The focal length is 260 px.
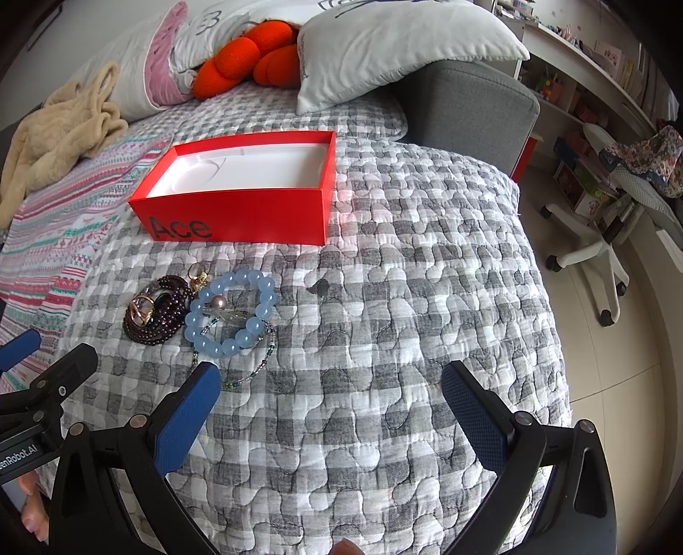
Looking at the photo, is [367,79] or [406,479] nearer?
[406,479]

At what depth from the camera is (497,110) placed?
0.855ft

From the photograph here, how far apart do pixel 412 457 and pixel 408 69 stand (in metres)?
0.462

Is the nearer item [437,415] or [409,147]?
[437,415]

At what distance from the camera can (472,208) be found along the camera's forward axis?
23.9 centimetres

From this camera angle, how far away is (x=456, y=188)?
0.253m

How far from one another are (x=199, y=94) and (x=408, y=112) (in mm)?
610

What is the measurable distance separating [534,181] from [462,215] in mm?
1302

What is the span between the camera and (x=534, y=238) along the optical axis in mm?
772

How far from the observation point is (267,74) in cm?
47.7

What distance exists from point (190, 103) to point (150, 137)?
256 millimetres

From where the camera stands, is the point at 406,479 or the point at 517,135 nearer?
the point at 406,479

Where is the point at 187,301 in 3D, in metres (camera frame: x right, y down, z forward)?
(-0.114, 0.010, 0.182)

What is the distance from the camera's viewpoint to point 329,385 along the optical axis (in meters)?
0.152

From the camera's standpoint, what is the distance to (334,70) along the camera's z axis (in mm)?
308

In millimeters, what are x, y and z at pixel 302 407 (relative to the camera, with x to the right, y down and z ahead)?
(-19, 71, 145)

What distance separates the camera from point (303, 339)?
17.0cm

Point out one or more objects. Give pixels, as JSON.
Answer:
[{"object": "blue bracelet", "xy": [230, 316]}, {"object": "thin strand", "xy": [255, 371]}]
